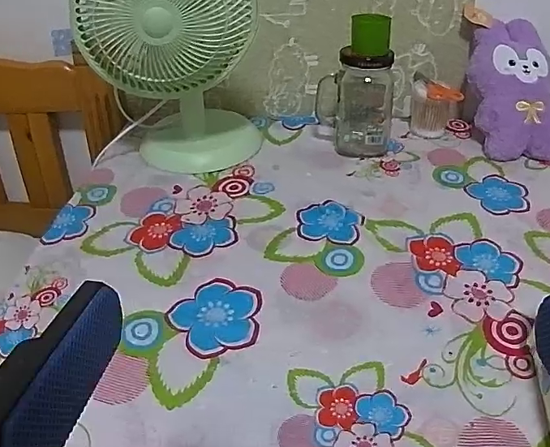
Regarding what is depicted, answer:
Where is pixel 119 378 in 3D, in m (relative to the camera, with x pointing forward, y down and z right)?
(0.379, 0.128, -0.126)

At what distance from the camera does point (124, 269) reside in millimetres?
488

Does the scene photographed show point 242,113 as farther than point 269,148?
Yes

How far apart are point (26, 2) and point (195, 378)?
666 mm

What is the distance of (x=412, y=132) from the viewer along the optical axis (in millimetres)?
726

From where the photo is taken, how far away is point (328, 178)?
0.624 m

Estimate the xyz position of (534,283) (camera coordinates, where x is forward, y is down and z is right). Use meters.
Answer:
(0.443, 0.067, 0.251)

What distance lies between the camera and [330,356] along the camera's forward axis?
39.7 centimetres

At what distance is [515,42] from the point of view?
0.639 meters

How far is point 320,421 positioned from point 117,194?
0.387 meters

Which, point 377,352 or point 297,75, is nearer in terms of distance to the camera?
point 377,352

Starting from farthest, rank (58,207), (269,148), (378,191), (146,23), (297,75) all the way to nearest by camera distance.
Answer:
(58,207) → (297,75) → (269,148) → (378,191) → (146,23)

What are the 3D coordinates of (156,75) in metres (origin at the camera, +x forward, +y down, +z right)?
(0.537, -0.164, -0.136)

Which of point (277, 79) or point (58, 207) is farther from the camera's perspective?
point (58, 207)

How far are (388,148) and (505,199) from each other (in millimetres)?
189

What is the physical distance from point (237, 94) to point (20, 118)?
39.2cm

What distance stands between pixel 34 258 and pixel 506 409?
0.474m

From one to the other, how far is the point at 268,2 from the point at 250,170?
0.260m

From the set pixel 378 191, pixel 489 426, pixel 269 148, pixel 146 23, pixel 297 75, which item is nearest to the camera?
pixel 489 426

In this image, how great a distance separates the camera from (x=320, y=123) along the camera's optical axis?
760 millimetres

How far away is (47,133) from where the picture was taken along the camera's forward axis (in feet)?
2.616

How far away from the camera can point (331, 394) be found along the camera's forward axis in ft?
1.198

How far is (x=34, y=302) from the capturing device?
444 mm
